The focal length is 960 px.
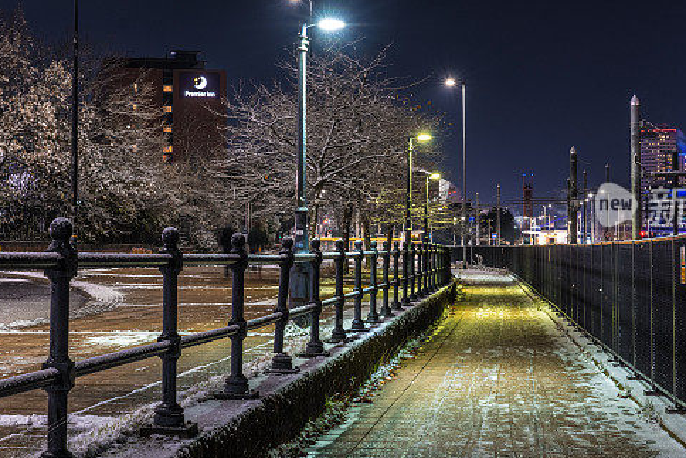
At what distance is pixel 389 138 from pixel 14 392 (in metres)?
33.7

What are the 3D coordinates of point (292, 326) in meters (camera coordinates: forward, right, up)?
(16.59, -0.87, -1.69)

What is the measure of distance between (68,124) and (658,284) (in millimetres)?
29031

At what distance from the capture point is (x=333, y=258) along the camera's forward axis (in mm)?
11912

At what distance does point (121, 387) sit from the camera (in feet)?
34.0

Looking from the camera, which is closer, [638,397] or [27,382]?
[27,382]

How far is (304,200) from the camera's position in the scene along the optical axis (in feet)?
59.5

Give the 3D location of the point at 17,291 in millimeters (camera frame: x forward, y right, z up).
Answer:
(30810, -10454, -2001)

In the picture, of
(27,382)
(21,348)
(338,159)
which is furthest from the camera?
(338,159)

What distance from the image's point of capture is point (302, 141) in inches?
691

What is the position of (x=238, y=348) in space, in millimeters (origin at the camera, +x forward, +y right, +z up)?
(7181, -779, -890)

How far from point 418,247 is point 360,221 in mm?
22422

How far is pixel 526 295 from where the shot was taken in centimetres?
3739

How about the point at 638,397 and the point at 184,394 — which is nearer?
the point at 184,394

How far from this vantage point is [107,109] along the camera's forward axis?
4456 cm

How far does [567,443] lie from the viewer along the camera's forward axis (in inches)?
326

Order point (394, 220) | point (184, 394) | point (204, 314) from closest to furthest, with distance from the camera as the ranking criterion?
point (184, 394), point (204, 314), point (394, 220)

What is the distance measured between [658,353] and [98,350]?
7.42 metres

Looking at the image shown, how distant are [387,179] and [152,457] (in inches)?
1487

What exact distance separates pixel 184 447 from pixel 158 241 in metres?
56.9

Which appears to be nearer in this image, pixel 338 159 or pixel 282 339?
pixel 282 339

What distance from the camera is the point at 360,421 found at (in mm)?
9473

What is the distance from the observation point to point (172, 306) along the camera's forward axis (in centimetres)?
568
